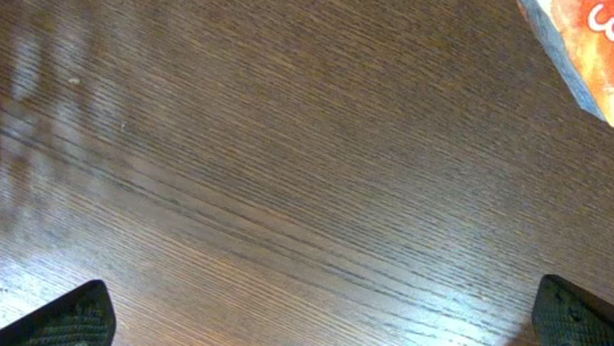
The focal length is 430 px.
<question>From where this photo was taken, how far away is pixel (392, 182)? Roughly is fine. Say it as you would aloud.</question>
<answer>seven inches</answer>
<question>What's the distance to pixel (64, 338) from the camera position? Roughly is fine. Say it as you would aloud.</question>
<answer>three inches</answer>
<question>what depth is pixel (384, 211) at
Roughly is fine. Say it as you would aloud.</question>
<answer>seven inches</answer>
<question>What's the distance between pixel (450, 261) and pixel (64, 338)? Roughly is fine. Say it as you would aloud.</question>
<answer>six inches</answer>
